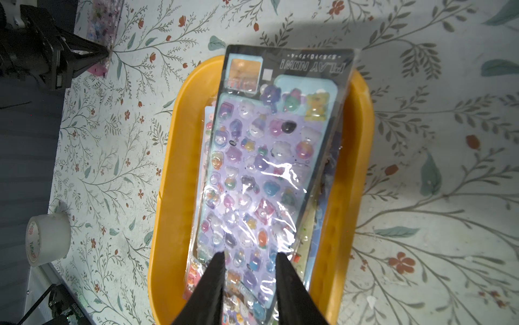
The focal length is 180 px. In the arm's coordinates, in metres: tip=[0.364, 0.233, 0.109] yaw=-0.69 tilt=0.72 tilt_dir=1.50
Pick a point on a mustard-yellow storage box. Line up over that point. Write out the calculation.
Mustard-yellow storage box: at (174, 168)
Going straight down, the gripper lands at: (252, 263)
Offset right in the image ≈ -0.105 m
Offset up in the image ≈ 0.050 m
Image right, in the arm's axes = (cos(yaw), sin(yaw)) = (cos(-0.69), sin(-0.69)) = (0.771, -0.637)
Image up, in the arm's axes = (-sin(yaw), cos(yaw)) = (0.637, 0.771)
Move = offset right × image right + offset up × image up = -0.105 × (0.771, -0.637) + 0.050 × (0.637, 0.771) = (-0.049, 0.105) m
Goal = tip + move = (0.364, 0.233) + (-0.049, 0.105) = (0.315, 0.338) m
Length of the move = √((-0.049)² + 0.105²) = 0.116 m
Lined up before moving (within 0.02 m)? 0.116 ≥ 0.02, so no
